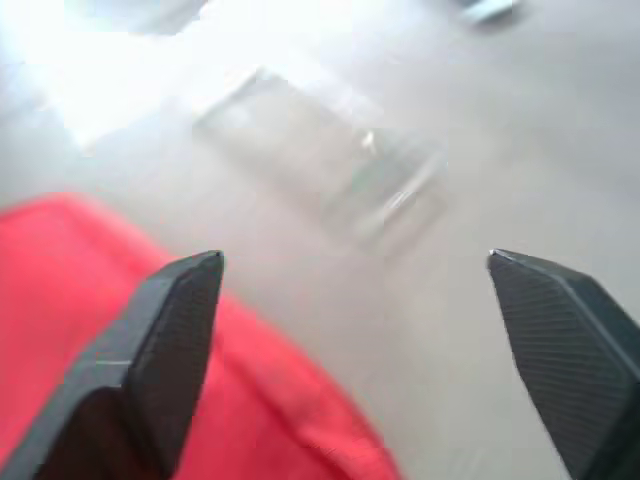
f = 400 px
- How far away from the viewer does the point at (435,180) sit?
- 0.206 m
- Can you tell how far the point at (173,420) is from the camera?
- 0.067 m
- Which one is less deep in the scene, the point at (267,229) or the point at (231,370)?
- the point at (231,370)
